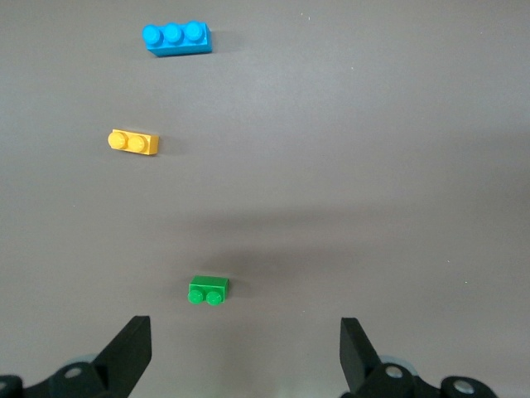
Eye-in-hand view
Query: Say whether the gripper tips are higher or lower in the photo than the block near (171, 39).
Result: Lower.
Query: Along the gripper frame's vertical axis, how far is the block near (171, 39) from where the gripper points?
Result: Up: 0.275 meters.
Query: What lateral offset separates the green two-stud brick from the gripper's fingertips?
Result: Left: 0.089 meters.
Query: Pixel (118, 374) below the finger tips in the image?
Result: Yes.
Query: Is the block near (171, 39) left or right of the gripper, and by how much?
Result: Left: 0.131 meters.
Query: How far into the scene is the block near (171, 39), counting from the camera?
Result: 0.470 meters.
